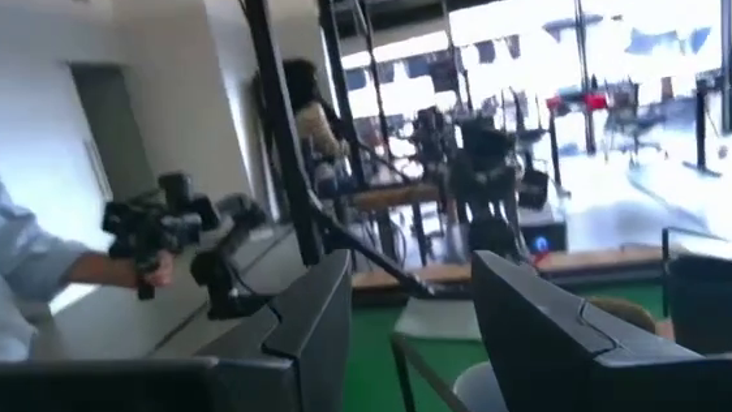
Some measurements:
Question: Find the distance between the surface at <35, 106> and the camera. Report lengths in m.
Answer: about 3.404 m

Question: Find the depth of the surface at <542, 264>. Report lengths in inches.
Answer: about 35.0 in

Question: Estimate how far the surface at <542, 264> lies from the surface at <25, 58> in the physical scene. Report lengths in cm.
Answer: about 413.9 cm

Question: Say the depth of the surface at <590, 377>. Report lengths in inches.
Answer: about 2.2 in

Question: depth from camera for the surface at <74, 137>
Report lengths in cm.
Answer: about 371.6 cm

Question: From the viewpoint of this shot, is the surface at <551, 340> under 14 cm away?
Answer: yes

